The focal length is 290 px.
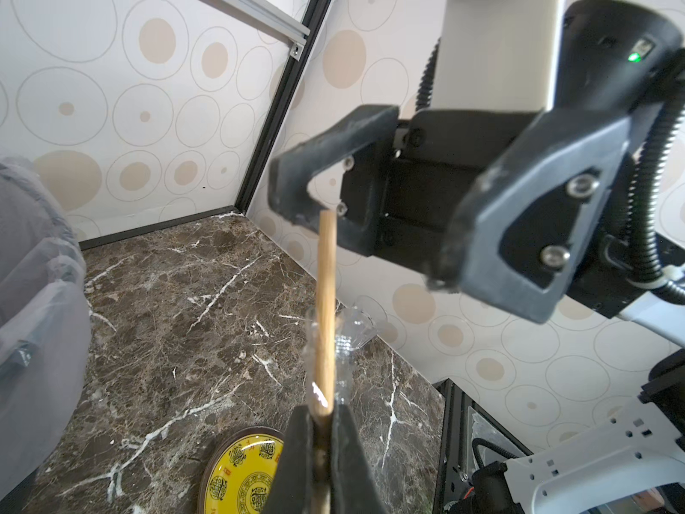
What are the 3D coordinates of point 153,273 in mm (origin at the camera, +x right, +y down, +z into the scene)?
(-348, 27, 502)

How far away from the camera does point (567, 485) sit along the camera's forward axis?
0.352 m

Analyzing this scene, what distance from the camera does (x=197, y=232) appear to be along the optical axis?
2.091ft

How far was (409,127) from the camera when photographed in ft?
0.446

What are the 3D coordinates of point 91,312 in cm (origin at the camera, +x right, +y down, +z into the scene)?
(-37.4, 7.8, 40.0)

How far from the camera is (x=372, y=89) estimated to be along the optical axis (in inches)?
25.00

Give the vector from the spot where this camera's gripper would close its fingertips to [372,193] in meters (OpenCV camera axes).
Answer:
(0.021, -0.078, 0.041)

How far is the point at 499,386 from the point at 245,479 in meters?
0.616

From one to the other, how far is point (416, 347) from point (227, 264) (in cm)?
51.9

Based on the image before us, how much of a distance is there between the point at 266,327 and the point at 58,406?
37.5 centimetres

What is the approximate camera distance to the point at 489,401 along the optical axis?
74.3 cm

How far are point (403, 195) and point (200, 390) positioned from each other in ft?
1.371

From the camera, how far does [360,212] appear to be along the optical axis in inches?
5.47

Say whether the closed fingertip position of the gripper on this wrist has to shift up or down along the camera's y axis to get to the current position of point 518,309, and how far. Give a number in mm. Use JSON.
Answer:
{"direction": "up", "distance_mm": 36}

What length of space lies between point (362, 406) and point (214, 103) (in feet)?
2.067

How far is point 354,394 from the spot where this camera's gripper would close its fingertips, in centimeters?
50.9

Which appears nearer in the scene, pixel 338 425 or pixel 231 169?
pixel 338 425

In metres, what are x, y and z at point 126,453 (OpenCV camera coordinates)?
(-0.254, 0.216, 0.318)

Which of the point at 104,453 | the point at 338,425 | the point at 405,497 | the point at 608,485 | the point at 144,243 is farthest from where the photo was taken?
the point at 144,243

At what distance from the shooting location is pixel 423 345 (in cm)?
76.9

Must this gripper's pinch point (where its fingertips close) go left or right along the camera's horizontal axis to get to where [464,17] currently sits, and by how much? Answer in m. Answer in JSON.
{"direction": "right", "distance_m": 0.057}

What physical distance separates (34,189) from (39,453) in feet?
0.580

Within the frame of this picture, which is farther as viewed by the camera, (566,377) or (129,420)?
(566,377)

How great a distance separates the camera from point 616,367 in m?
0.618

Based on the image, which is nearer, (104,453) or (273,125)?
(104,453)

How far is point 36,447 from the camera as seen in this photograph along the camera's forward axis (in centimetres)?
17.9

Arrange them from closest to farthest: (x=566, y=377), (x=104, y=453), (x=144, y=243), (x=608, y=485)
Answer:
(x=104, y=453) < (x=608, y=485) < (x=144, y=243) < (x=566, y=377)
